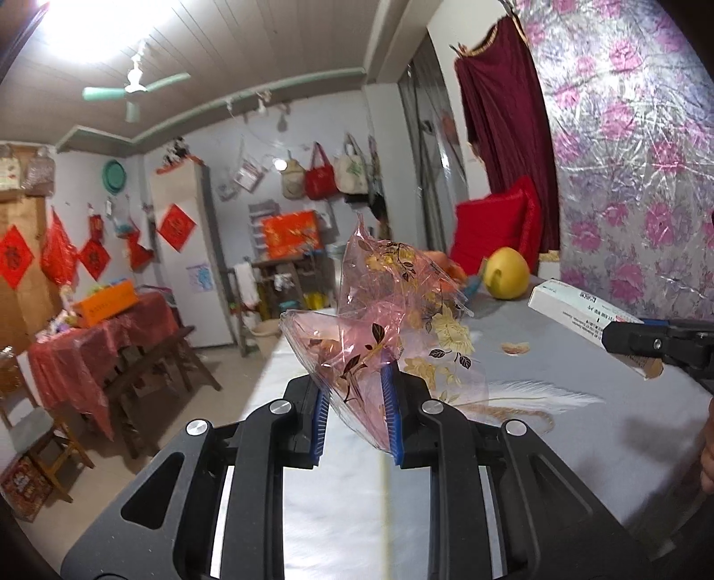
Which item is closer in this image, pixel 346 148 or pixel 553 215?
pixel 553 215

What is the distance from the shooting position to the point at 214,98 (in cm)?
164.9

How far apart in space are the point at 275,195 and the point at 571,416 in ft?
8.22

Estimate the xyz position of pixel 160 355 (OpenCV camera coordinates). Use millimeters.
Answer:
(-1155, 406, 1270)

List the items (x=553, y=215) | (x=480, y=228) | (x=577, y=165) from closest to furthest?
(x=577, y=165) → (x=553, y=215) → (x=480, y=228)

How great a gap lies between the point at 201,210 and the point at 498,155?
87.14 inches

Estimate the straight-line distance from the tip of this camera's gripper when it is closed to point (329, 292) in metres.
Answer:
2.30

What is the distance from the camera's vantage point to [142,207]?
2087mm

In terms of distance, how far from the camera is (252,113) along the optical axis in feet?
6.87

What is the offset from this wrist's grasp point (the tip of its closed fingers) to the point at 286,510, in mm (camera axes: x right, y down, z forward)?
(-71, 189, 70)

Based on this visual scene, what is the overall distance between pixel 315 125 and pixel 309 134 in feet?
0.35

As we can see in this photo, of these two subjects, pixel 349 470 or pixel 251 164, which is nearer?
pixel 349 470

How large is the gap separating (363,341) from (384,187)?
2.28m

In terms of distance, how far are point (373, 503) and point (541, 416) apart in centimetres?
22.2

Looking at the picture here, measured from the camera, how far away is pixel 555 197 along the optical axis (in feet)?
2.16

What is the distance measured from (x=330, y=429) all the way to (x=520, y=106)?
3.477 feet

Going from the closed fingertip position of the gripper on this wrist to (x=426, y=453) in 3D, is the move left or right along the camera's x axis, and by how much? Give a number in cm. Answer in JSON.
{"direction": "right", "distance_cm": 1.9}

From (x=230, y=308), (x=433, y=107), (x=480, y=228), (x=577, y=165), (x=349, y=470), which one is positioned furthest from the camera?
(x=230, y=308)

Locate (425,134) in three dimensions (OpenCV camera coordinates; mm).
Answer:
(595, -1338, 2102)

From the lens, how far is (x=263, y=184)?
227.5 centimetres

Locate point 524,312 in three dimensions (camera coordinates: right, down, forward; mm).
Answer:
(376, 58, 537)

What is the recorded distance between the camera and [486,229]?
1.06m

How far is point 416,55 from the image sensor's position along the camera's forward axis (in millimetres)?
1469

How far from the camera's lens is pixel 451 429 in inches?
2.55

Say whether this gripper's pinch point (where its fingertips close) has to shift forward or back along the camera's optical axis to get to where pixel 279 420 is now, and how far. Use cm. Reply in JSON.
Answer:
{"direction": "back", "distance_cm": 6.0}

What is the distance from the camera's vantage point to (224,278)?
232.2 cm

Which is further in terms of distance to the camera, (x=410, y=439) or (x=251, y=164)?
(x=251, y=164)
